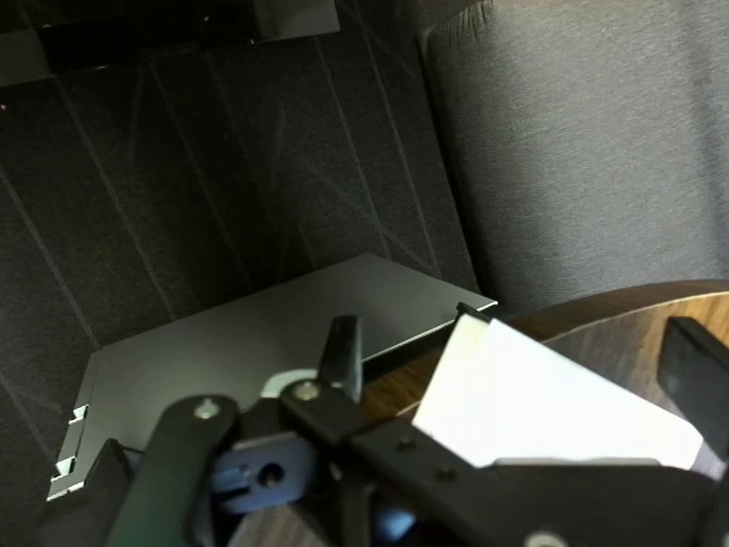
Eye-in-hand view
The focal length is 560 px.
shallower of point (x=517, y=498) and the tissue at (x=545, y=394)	Point (x=517, y=498).
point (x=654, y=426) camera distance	7.9 in.
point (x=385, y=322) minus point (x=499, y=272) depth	-13.4 in.
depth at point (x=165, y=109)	39.7 in.
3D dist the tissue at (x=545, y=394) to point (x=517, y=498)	4.3 in.
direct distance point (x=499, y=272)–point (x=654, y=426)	36.9 in.
